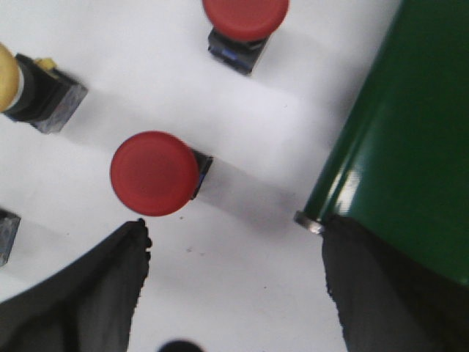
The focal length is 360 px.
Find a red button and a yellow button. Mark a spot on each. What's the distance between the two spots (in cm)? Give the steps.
Red button: pixel (154, 166), depth ~ 15.6 cm
Yellow button: pixel (9, 66), depth ~ 15.6 cm
Gap across the image ~ 7.6 cm
Depth gap = 15.6 - 15.6 = 0.0 cm
Total distance = sqrt(gap across the image**2 + depth gap**2) = sqrt(7.6**2 + 0.0**2) = 7.6 cm
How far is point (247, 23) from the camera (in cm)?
15.4
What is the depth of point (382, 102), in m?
0.162
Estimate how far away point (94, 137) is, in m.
0.231
